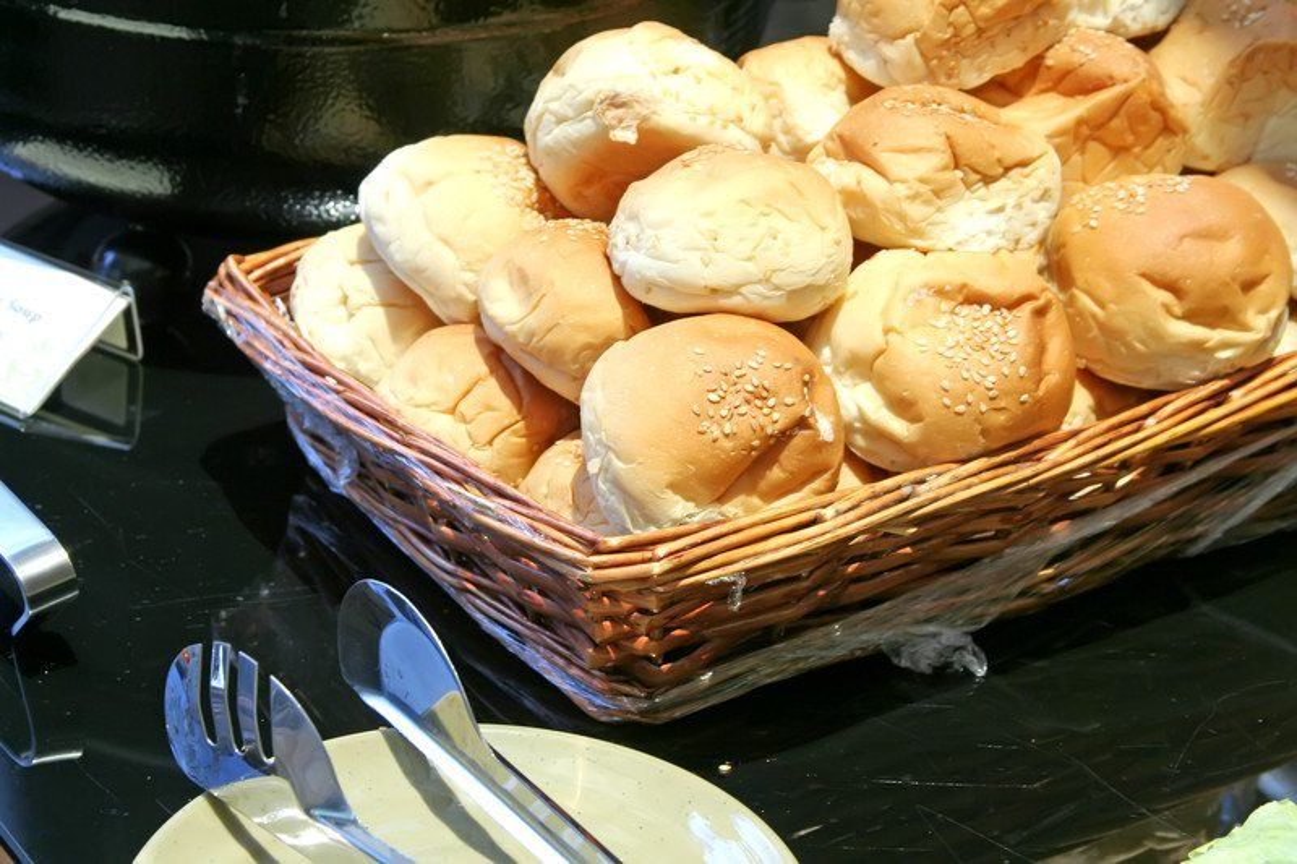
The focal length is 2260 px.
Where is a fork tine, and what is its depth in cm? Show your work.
Pixel: (221, 696)
Edges: (218, 641), (224, 749)
Span in the image = sqrt((224 - 218)^2 + (749 - 641)^2) = 108 px
True span: about 3.3 cm
Depth = focal length * true span / span in the image = 2260 * 3.3 / 108 = 69.1 cm
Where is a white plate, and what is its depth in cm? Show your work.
Pixel: (453, 827)
Edges: (171, 817), (774, 832)
Span in the image = sqrt((774 - 171)^2 + (832 - 817)^2) = 603 px
True span: about 17.6 cm
Depth = focal length * true span / span in the image = 2260 * 17.6 / 603 = 66.0 cm
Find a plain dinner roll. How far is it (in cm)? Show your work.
Pixel: (945, 357)
Edges: (826, 367), (1069, 344)
Span in the image = sqrt((1069 - 826)^2 + (367 - 344)^2) = 244 px
True span: about 7.8 cm
Depth = focal length * true span / span in the image = 2260 * 7.8 / 244 = 72.2 cm
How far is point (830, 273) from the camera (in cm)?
72.1
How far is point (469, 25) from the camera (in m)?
0.894
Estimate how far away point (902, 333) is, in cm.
72.4
